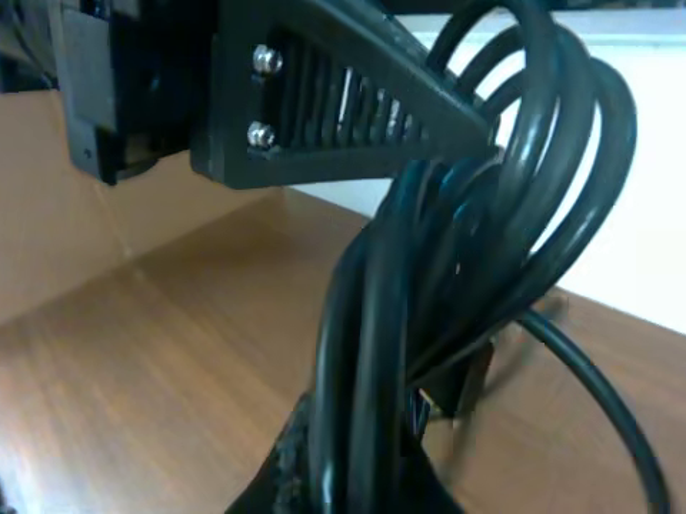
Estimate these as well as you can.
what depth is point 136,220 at 38.6 in from the camera.
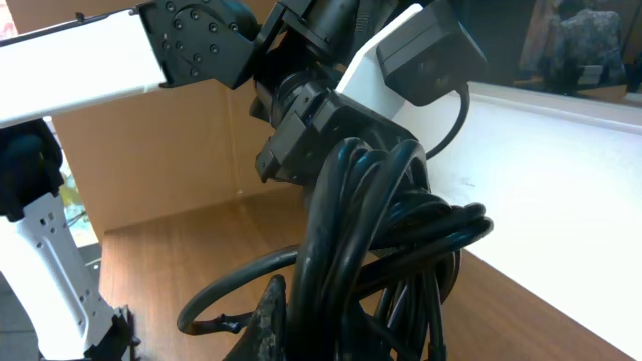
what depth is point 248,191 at 42.2 in from the camera.
